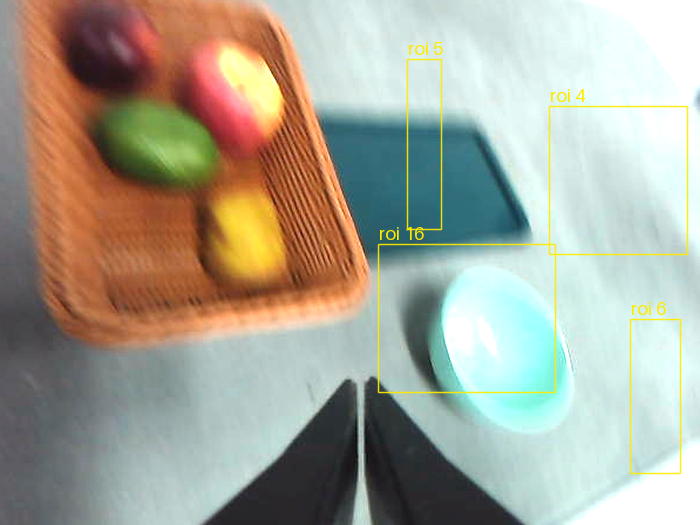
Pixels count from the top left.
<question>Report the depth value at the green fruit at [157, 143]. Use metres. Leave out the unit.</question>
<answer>0.362</answer>
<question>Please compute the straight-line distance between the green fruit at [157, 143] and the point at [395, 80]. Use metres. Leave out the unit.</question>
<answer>0.331</answer>
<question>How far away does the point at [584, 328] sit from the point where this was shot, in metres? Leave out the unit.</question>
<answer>0.543</answer>
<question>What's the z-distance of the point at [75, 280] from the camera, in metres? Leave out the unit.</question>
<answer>0.298</answer>
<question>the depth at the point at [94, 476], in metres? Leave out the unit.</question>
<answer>0.305</answer>
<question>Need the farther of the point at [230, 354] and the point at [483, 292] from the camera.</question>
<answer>point at [483, 292]</answer>
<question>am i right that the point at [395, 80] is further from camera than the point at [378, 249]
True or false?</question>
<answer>True.</answer>
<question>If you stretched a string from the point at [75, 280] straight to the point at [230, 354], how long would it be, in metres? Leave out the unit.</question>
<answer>0.113</answer>
